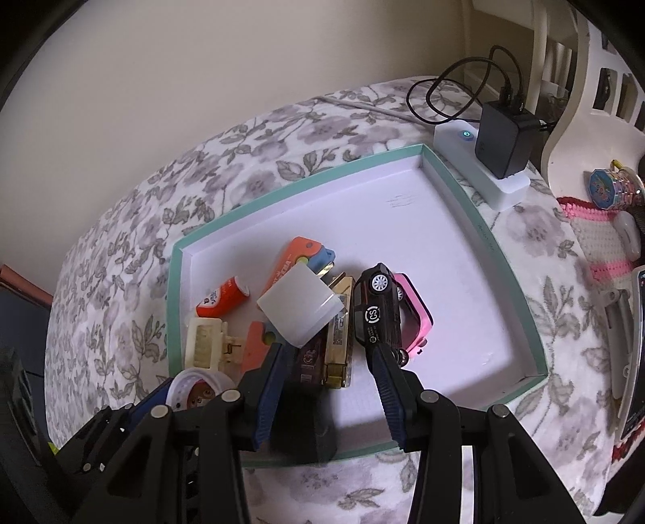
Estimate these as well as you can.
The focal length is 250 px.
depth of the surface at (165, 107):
30.6 cm
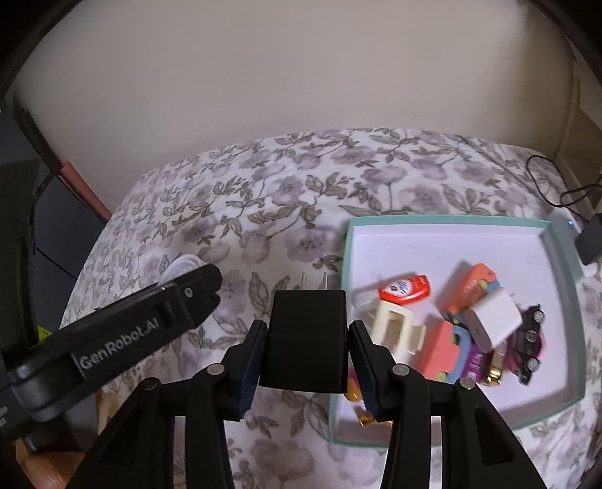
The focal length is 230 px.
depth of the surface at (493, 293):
14.9 cm
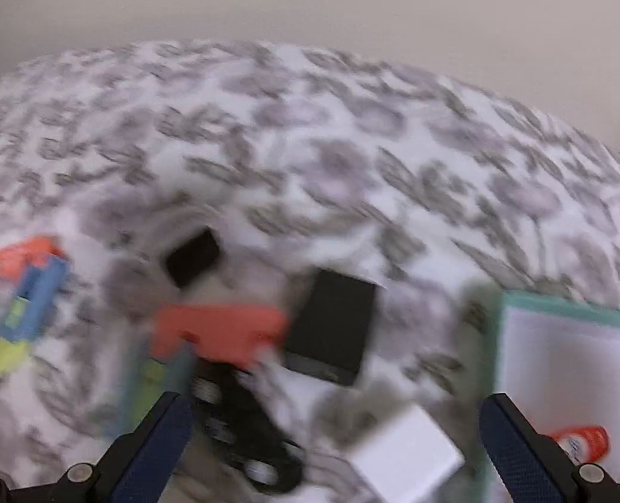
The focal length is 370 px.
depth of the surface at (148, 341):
17.6 cm
